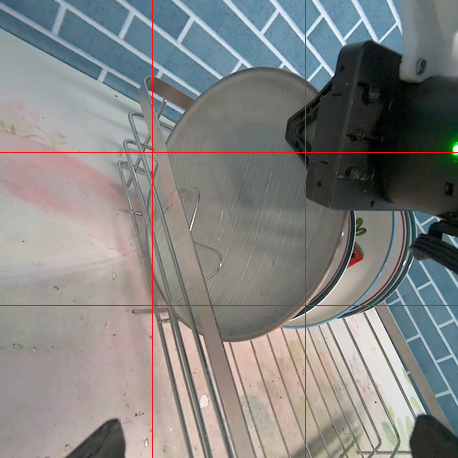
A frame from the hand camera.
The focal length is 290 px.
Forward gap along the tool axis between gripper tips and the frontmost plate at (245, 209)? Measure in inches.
about 6.9 inches

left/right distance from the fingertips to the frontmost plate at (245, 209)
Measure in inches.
0.6 inches to the left

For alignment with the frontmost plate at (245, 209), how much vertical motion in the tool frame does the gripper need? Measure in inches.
0.5 inches up

